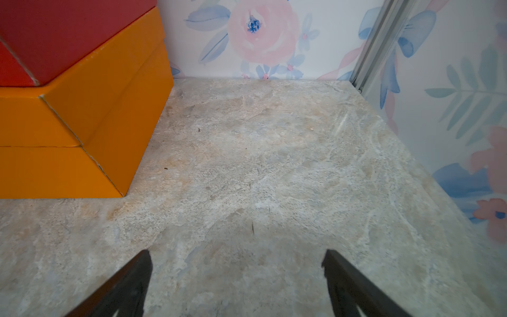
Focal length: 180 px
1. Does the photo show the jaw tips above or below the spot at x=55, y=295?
above
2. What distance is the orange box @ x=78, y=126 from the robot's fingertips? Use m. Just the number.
0.152
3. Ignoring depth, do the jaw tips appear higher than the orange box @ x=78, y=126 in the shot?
no
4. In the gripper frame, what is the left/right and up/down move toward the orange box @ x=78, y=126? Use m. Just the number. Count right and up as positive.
[-0.127, 0.048]
